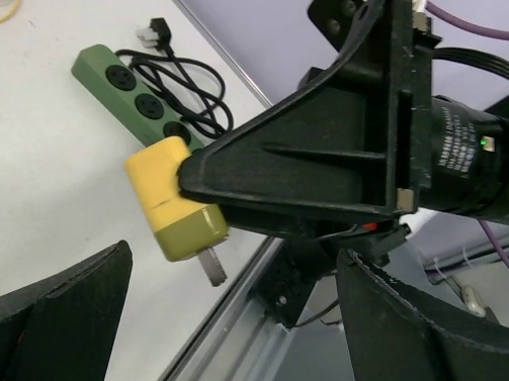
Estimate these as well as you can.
Query: To close up the packing gap between the gripper and the green power strip, which direction should the green power strip be pushed, as seen from the camera, left or right?
a. right
b. left
Result: a. right
Query: After exchanging the positions of the yellow plug and the green power strip, would the camera see the green power strip as the nearer of the two?
a. no
b. yes
Result: b. yes
Query: If pixel size alone were used to judge real size, would that method underestimate or overestimate the yellow plug relative to the green power strip?
a. overestimate
b. underestimate
Result: a. overestimate
Query: Would pushing the green power strip toward the gripper mean moving it leftward in the camera's view?
a. no
b. yes
Result: a. no
Query: Would the yellow plug have a bigger row number than the green power strip in an image array where row 0 is the top?
a. yes
b. no
Result: a. yes
